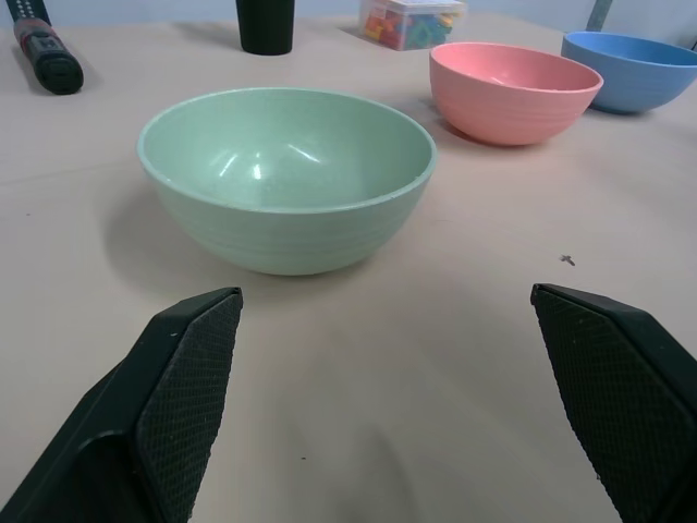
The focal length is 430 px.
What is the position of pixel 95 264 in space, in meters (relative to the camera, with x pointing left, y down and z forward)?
(0.125, 0.000, 0.210)

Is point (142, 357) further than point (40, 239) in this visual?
No

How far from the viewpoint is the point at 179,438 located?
2.62 inches

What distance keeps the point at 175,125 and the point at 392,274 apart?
136 millimetres

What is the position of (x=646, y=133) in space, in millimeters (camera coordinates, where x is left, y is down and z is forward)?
(-290, -127, 412)

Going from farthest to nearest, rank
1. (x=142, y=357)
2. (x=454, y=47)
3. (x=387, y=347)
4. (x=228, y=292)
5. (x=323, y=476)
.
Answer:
(x=454, y=47)
(x=387, y=347)
(x=323, y=476)
(x=228, y=292)
(x=142, y=357)

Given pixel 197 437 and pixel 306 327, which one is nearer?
pixel 197 437

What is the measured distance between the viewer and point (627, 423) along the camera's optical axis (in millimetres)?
68

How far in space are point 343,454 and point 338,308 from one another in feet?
0.226

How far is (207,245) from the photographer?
18.2 cm

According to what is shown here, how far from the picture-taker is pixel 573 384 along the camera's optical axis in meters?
0.085

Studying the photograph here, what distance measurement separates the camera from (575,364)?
0.084 m

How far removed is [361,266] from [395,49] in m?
0.482

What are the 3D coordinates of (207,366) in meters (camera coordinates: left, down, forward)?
(0.026, 0.019, 0.079)

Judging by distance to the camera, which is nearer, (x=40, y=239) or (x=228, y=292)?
(x=228, y=292)

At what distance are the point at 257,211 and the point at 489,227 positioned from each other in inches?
6.31

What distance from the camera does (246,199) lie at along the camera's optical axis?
0.810 feet

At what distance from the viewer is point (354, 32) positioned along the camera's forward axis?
2.174ft

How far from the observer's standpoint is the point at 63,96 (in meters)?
0.378

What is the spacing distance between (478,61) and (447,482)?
381 millimetres

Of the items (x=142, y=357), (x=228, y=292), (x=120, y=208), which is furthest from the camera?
(x=120, y=208)

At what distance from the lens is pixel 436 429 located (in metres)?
0.155

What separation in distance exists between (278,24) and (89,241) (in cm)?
39.1
